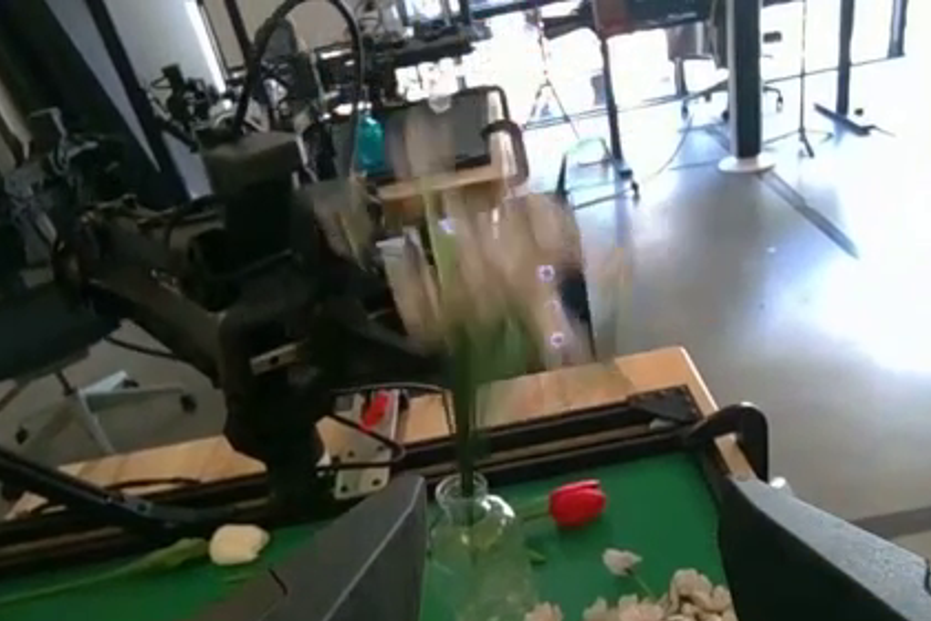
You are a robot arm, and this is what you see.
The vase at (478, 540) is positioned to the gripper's left.
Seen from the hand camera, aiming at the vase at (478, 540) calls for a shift down.
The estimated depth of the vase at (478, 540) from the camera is nineteen inches.
